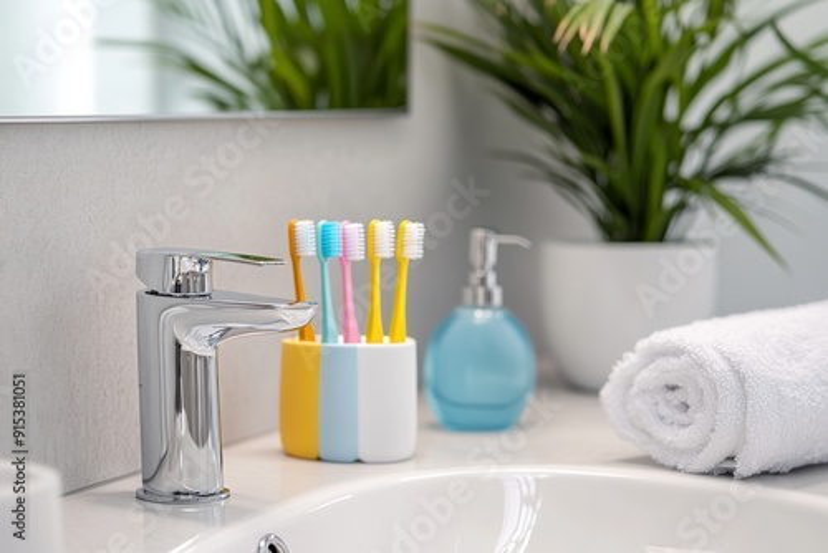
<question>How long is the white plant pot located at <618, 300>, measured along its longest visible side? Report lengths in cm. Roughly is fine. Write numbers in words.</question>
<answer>sixteen centimetres</answer>
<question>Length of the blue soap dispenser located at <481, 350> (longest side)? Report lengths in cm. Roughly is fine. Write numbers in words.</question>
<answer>sixteen centimetres</answer>
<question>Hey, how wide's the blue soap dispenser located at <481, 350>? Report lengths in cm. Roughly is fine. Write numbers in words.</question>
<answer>eight centimetres</answer>
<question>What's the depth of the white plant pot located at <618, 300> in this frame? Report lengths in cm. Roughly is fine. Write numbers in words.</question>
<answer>one hundred eighty-three centimetres</answer>
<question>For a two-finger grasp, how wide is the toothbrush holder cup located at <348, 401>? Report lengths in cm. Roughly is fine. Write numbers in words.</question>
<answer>ten centimetres</answer>
